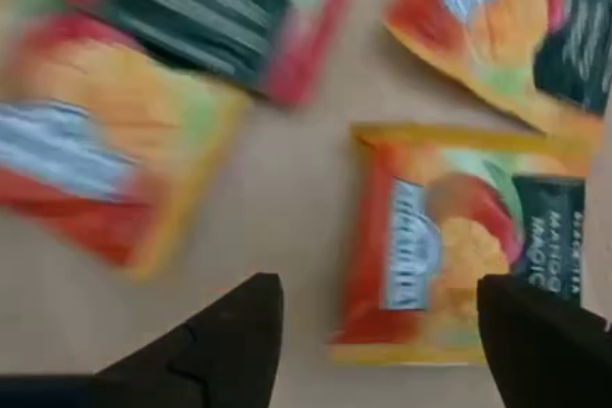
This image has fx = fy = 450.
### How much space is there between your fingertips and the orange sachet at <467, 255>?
2.6 cm

